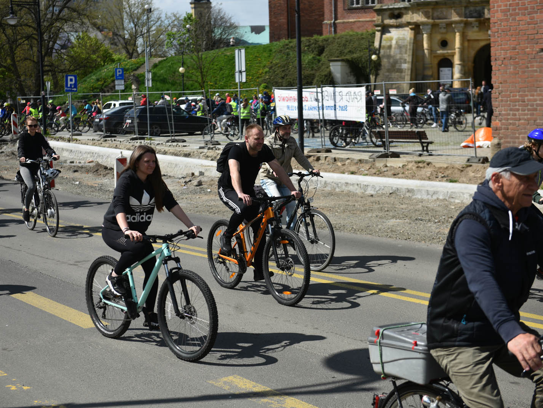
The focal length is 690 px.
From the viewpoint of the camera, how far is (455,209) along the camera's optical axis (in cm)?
1317

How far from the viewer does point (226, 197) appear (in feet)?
24.9

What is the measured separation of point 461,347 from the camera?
296cm

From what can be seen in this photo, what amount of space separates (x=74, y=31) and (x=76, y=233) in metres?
48.0

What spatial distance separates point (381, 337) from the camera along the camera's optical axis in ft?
10.5

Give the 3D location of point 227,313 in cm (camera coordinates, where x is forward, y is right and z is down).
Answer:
(684, -44, 108)

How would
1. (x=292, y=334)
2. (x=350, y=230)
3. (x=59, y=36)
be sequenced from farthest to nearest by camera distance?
(x=59, y=36)
(x=350, y=230)
(x=292, y=334)

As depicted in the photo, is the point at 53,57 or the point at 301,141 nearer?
the point at 301,141

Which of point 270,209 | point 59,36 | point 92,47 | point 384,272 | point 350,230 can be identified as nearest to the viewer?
point 270,209

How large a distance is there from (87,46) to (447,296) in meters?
78.6

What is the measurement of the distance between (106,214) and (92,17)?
52.2m

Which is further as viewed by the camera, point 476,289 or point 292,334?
point 292,334

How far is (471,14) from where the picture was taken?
1902 inches

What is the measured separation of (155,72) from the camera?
64.9 metres

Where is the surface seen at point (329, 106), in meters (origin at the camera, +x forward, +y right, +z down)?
(22.10, 1.85, -3.11)

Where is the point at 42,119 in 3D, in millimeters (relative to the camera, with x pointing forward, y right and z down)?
(34733, -11538, -4275)

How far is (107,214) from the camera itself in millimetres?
5804

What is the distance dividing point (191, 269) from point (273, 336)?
3.01 metres

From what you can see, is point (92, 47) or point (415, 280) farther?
point (92, 47)

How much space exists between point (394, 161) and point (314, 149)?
11.8ft

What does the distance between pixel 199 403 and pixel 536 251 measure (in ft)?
8.21

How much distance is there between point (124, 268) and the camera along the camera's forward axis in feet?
18.5

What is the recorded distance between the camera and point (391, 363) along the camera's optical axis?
315cm
